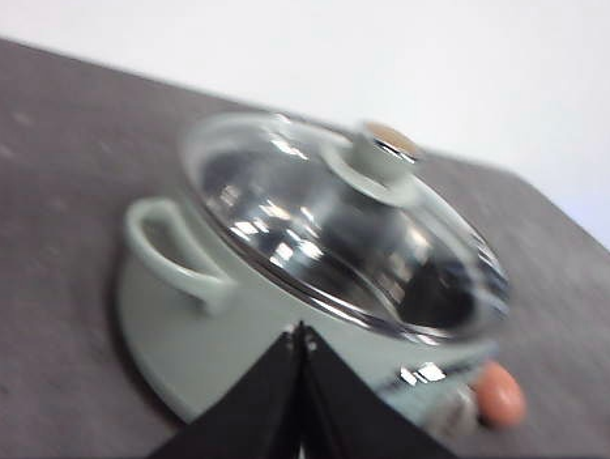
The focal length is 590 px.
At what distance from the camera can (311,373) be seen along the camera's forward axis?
10.7 centimetres

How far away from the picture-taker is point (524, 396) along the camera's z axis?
563 millimetres

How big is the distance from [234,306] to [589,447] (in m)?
0.411

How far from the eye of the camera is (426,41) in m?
0.947

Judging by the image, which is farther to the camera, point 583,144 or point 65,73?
point 583,144

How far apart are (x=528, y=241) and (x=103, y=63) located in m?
0.664

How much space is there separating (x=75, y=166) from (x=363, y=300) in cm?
29.1

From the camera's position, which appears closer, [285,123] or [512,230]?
[285,123]

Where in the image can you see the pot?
(179, 331)

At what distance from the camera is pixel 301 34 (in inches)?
33.75

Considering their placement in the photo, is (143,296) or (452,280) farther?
(452,280)

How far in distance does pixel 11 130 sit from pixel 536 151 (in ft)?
3.233

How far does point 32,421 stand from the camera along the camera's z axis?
32.5 centimetres

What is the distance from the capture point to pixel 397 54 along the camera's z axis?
0.942 metres

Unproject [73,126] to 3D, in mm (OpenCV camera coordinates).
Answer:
(-236, -106, 606)

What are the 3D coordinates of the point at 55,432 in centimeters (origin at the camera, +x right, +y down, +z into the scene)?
(-13.7, 11.1, 32.6)

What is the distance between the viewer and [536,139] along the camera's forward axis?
1178 millimetres

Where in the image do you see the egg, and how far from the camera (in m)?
[499,396], 0.491 m

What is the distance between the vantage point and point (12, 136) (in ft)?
1.783
